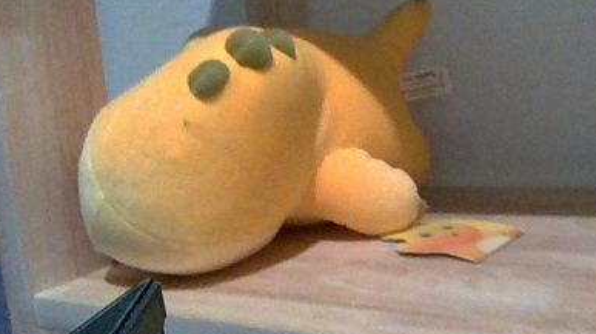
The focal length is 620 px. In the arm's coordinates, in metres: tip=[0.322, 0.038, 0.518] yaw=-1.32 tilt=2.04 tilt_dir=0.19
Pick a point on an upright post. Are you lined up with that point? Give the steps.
Upright post: pixel (26, 54)
Spot straight below the gripper: below the picture
Gap right in the picture ~ -0.171 m
Gap up in the picture ~ 0.205 m
Picture right, in the arm's axes = (cos(yaw), sin(yaw)) = (cos(-1.32), sin(-1.32)) = (0.248, -0.969)
Picture up, in the arm's axes = (-sin(yaw), cos(yaw)) = (0.969, 0.248)
Move = gap right * picture right + gap up * picture up = -0.171 * (0.248, -0.969) + 0.205 * (0.969, 0.248) = (0.156, 0.217) m
Goal = tip + move = (0.322, 0.038) + (0.156, 0.217) = (0.478, 0.255) m
Length of the move = sqrt(0.156**2 + 0.217**2) = 0.267 m
Lined up (within 0.02 m)? 0.267 >= 0.02, so no
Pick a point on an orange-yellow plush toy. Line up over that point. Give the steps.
Orange-yellow plush toy: pixel (244, 154)
Spot straight below the gripper: below the picture
Gap right in the picture ~ -0.064 m
Gap up in the picture ~ 0.184 m
Picture right, in the arm's axes = (cos(yaw), sin(yaw)) = (cos(-1.32), sin(-1.32)) = (0.248, -0.969)
Picture up, in the arm's axes = (-sin(yaw), cos(yaw)) = (0.969, 0.248)
Move = gap right * picture right + gap up * picture up = -0.064 * (0.248, -0.969) + 0.184 * (0.969, 0.248) = (0.162, 0.108) m
Goal = tip + move = (0.322, 0.038) + (0.162, 0.108) = (0.484, 0.146) m
Length of the move = sqrt(0.162**2 + 0.108**2) = 0.195 m
Already lined up (within 0.02 m)? 0.195 >= 0.02, so no
